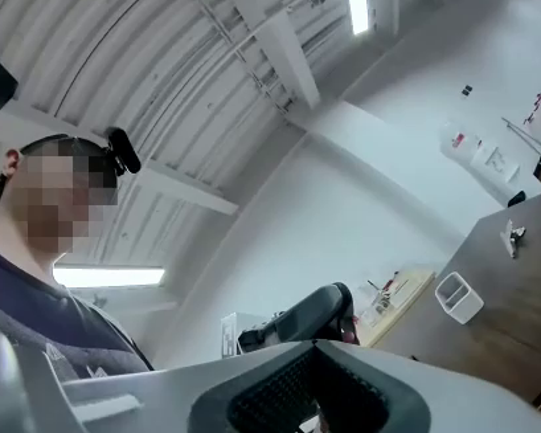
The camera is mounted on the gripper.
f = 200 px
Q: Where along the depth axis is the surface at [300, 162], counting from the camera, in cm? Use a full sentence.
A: The z-distance from the camera to the surface at [300, 162] is 239.7 cm.
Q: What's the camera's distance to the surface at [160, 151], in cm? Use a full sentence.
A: Measured from the camera, the surface at [160, 151] is 178.6 cm away.
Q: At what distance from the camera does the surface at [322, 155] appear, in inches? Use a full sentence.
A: The surface at [322, 155] sits 90.3 in from the camera.
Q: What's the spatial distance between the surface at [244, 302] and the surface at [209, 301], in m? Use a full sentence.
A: The vector from the surface at [244, 302] to the surface at [209, 301] has a length of 0.573 m.
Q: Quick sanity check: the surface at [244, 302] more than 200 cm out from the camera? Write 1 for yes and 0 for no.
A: 1
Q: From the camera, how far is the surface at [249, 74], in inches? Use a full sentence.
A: Measured from the camera, the surface at [249, 74] is 72.9 in away.
